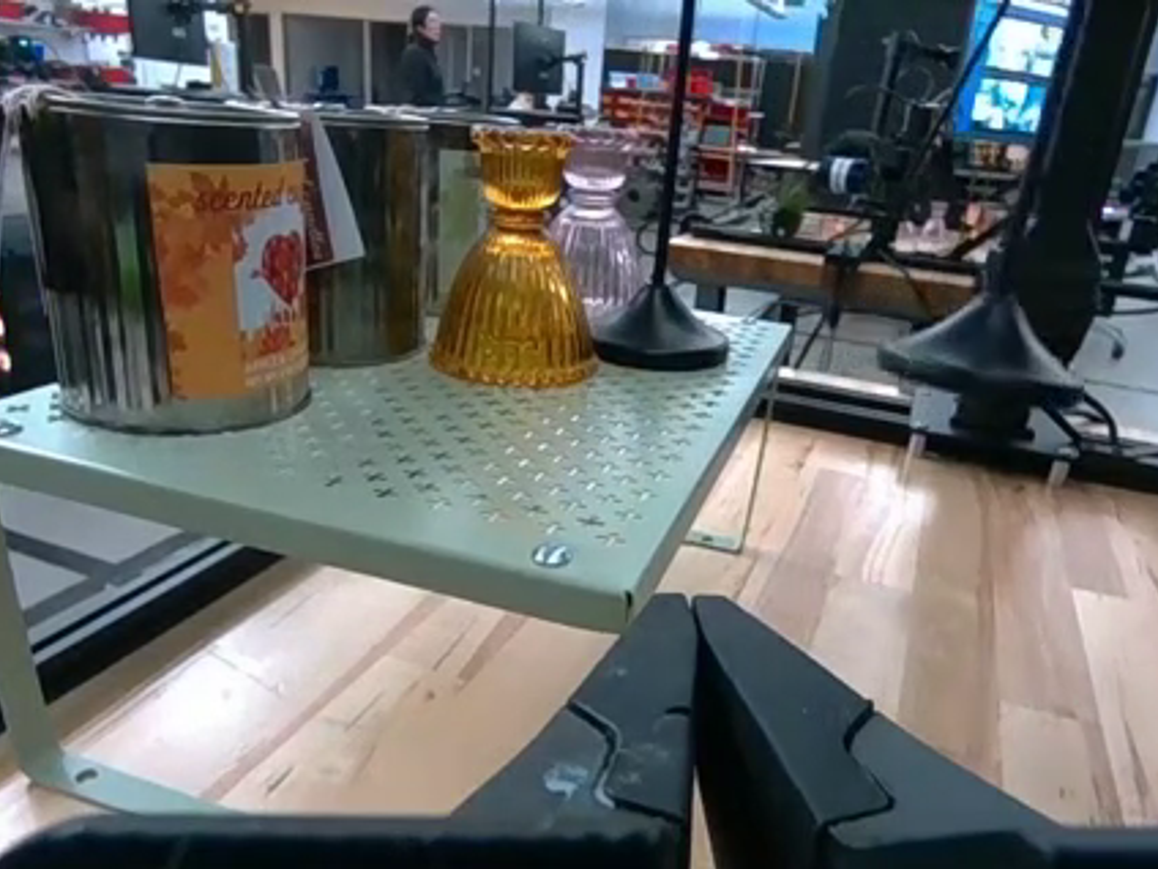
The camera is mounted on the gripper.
How wide should I open the fingers to get around the orange label located at (225, 206) in cm?
4
Estimate the actual length of the orange label located at (225, 206). Report lengths in cm.
7
The black stemmed holder located at (654, 337) — depth in cm?
38
